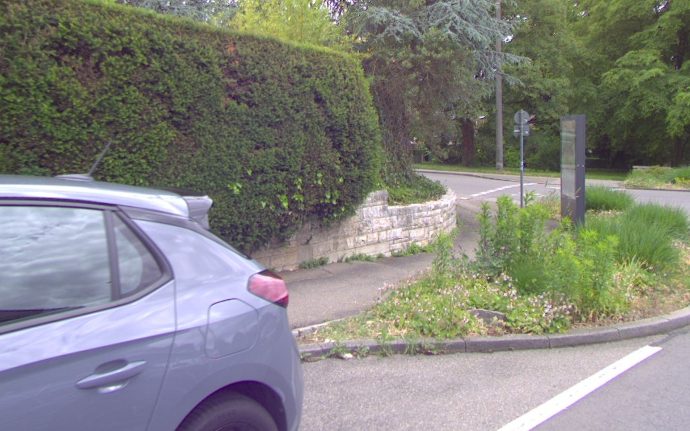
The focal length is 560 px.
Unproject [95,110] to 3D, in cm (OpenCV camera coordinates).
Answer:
(-228, -91, 482)

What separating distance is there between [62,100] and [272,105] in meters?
2.38

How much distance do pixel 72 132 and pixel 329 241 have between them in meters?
4.07

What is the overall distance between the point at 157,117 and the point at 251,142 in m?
1.20

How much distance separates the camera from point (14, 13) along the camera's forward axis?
417 centimetres

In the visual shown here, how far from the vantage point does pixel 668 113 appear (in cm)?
3312

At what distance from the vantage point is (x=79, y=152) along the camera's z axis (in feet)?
15.3

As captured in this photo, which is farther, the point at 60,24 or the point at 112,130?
the point at 112,130

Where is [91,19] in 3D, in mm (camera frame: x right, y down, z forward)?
(-2246, -1671, 4621)

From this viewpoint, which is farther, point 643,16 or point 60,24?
point 643,16

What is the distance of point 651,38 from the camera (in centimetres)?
3478

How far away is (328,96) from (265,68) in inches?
42.2

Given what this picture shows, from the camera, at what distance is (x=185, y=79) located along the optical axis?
212 inches

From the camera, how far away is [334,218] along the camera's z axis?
7775 mm

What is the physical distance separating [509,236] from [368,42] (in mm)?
5429

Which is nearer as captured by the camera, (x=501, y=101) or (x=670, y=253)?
(x=670, y=253)

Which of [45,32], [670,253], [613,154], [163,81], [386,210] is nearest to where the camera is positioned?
[45,32]

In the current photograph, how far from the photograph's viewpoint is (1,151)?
420cm

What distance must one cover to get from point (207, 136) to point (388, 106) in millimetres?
6356

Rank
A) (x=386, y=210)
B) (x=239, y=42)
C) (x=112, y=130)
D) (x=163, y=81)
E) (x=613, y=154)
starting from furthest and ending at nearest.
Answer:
(x=613, y=154) → (x=386, y=210) → (x=239, y=42) → (x=163, y=81) → (x=112, y=130)

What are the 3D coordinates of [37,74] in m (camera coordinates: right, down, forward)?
(-2.56, -1.13, 4.32)

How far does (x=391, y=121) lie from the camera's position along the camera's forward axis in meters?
11.5

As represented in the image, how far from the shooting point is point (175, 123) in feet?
17.6
